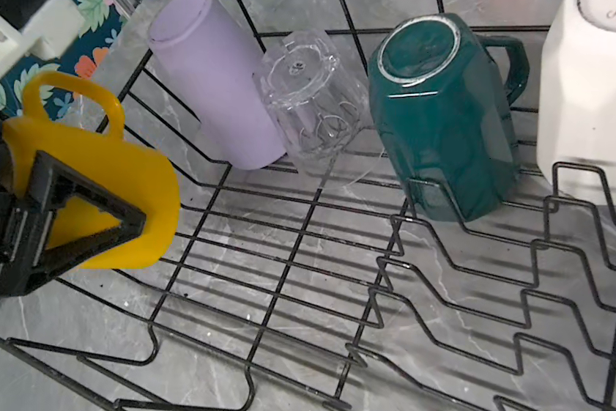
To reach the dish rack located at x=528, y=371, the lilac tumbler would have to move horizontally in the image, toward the right.
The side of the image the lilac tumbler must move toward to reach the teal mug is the right.
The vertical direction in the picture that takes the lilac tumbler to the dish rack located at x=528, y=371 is down.
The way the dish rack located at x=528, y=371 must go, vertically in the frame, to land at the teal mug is up.
